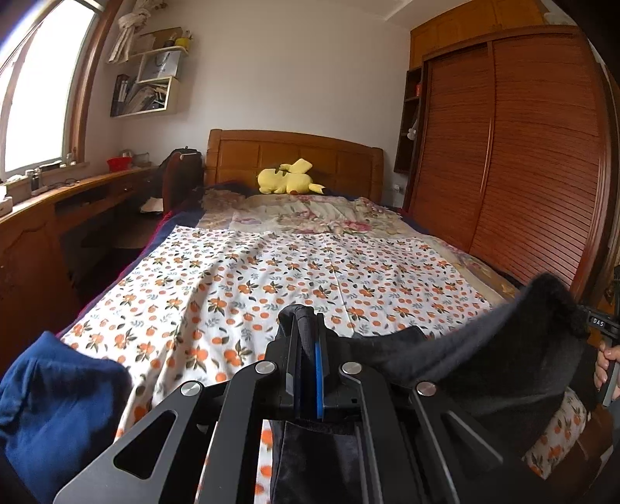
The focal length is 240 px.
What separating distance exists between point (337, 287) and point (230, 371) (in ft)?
1.381

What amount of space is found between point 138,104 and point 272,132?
1.195m

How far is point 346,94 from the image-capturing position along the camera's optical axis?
1709 millimetres

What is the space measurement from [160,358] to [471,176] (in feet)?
5.193

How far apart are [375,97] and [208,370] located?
91.45 inches

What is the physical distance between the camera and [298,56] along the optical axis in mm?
1491

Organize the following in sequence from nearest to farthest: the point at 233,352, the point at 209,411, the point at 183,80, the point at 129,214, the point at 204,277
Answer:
the point at 209,411, the point at 233,352, the point at 204,277, the point at 129,214, the point at 183,80

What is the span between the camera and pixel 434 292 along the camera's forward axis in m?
0.730

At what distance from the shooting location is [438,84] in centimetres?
123.0

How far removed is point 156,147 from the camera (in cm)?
158.1

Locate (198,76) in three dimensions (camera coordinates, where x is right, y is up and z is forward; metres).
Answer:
(-0.921, 1.550, 1.401)

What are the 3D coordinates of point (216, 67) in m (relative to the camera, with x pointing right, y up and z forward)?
(-0.773, 1.624, 1.398)

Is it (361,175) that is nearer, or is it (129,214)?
(129,214)

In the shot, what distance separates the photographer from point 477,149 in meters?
1.017

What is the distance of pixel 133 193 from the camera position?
127.4 cm

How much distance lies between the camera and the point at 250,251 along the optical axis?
2.743ft

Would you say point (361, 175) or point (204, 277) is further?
point (361, 175)

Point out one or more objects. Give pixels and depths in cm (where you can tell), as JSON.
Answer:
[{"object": "wooden wardrobe", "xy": [523, 155]}, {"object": "yellow plush toy", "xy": [289, 180], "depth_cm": 165.9}, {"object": "black garment", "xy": [504, 372]}, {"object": "blue garment", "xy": [58, 403]}, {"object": "desk", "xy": [58, 209]}, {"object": "floral quilt", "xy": [310, 213], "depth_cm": 147.1}]
